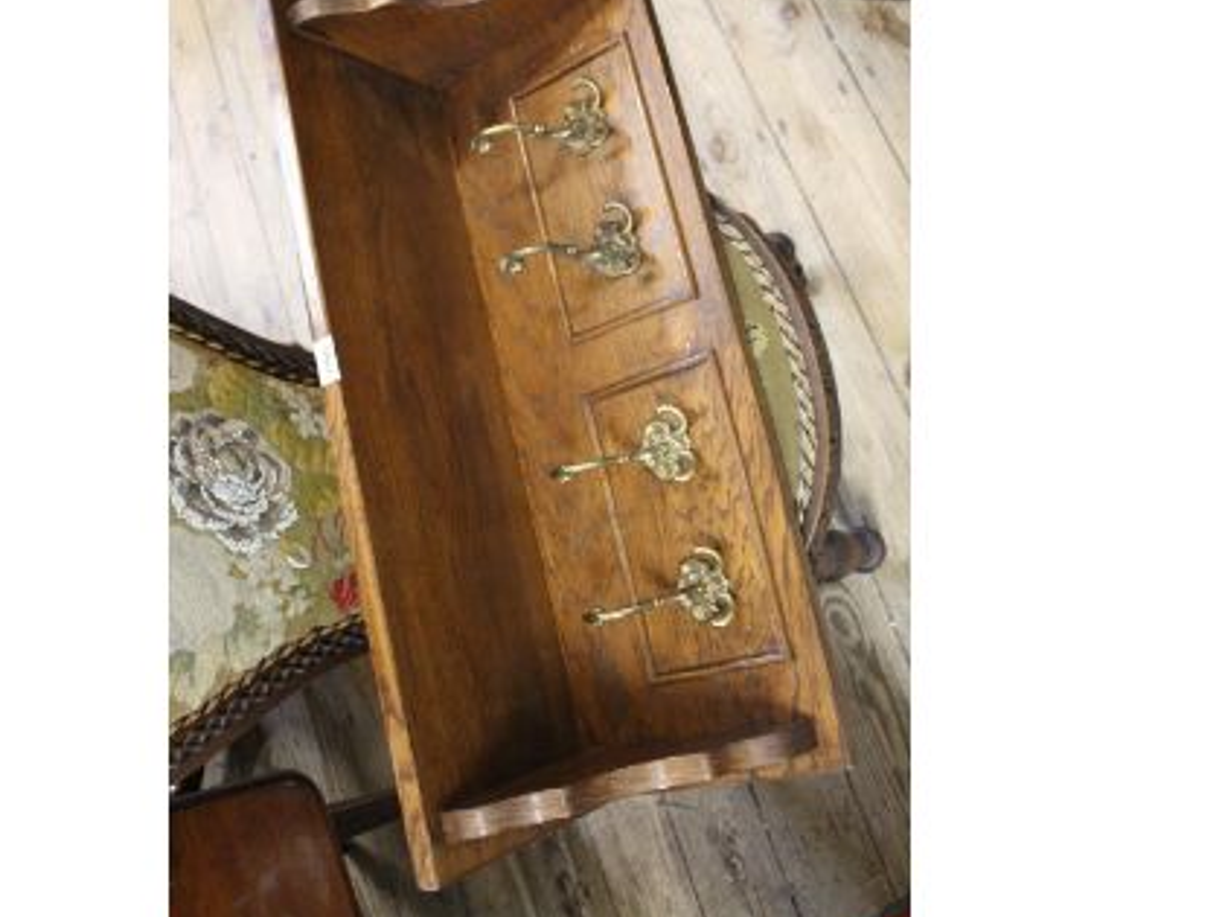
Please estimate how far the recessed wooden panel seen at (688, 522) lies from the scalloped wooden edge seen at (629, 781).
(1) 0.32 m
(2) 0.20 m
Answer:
2
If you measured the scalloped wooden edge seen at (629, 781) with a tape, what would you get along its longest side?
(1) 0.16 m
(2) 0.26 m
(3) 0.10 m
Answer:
2
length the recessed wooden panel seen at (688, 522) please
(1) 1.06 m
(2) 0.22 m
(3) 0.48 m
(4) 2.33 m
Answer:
2
